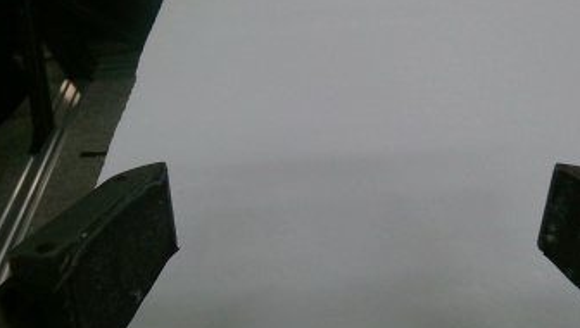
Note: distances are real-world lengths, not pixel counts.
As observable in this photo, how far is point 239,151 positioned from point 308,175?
0.044 m

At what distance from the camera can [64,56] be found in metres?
1.200

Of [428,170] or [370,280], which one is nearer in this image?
[370,280]

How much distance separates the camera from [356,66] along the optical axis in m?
0.255

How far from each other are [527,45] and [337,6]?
0.142 m

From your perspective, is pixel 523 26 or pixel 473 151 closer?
pixel 473 151

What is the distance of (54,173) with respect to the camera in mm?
1303

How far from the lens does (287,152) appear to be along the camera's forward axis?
0.722 ft

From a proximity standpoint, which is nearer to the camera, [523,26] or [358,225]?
[358,225]

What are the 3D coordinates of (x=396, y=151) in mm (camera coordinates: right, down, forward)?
(62, -7, 214)

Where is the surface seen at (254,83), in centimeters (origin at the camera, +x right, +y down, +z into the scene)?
(-2.3, -5.3, 25.3)

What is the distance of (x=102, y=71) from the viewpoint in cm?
146.4

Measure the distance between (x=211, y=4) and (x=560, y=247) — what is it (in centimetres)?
29.9

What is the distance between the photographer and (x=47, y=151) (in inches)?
49.65

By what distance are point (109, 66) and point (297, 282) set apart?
4.870 feet

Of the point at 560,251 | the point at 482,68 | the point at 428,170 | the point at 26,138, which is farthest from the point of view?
the point at 26,138

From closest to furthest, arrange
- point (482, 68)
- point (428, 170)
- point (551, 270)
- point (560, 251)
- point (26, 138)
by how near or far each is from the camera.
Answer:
point (560, 251)
point (551, 270)
point (428, 170)
point (482, 68)
point (26, 138)

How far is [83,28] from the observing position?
1.237 m

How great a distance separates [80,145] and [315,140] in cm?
137.1

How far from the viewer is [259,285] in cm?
17.9

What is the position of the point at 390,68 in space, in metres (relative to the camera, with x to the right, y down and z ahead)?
(0.069, -0.065, 0.251)

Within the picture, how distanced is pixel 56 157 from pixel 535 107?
4.730 feet

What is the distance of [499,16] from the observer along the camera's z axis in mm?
272
